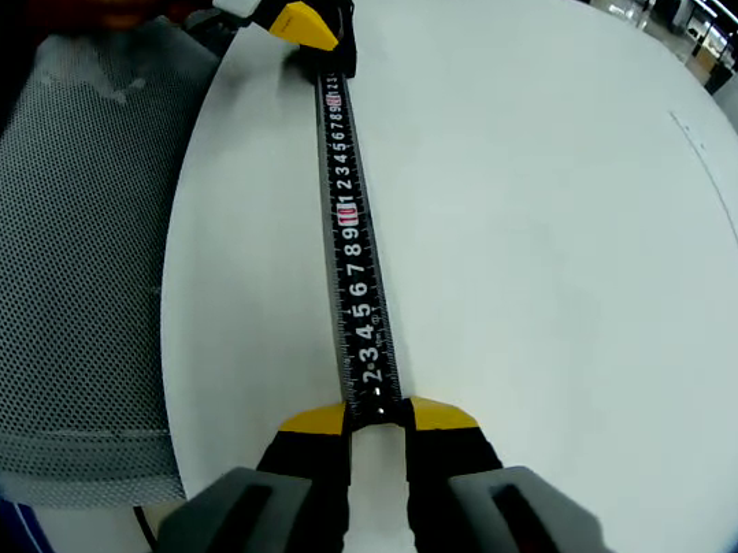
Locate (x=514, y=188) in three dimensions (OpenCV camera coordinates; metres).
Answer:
(0.089, -0.054, 0.157)

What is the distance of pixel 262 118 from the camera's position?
0.20m

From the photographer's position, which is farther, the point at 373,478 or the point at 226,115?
the point at 226,115

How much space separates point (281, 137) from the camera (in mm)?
185

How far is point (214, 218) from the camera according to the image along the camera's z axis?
0.17 metres

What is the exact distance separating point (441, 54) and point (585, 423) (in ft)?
1.02

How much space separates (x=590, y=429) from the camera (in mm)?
111

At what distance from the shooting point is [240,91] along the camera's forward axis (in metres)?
0.21

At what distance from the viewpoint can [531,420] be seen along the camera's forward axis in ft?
0.39

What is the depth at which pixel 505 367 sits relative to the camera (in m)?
0.13

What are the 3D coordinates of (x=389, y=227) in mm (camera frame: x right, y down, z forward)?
(11, -26, 155)

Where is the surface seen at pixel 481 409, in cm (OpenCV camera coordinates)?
(5.4, 6.6, 12.4)

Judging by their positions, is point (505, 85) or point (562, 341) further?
point (505, 85)

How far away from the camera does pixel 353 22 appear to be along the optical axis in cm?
24.1

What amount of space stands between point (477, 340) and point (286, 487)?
11.0 centimetres

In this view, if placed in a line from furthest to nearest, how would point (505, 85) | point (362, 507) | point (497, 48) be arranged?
1. point (497, 48)
2. point (505, 85)
3. point (362, 507)

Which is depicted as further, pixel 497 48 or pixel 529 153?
pixel 497 48

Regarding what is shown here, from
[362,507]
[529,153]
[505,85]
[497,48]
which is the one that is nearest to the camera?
[362,507]

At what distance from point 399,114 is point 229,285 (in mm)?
160

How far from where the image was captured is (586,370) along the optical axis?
4.78 inches

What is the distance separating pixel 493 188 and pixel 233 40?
394mm

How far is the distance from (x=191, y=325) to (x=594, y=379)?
0.24 meters

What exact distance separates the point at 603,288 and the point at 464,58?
23.0 centimetres
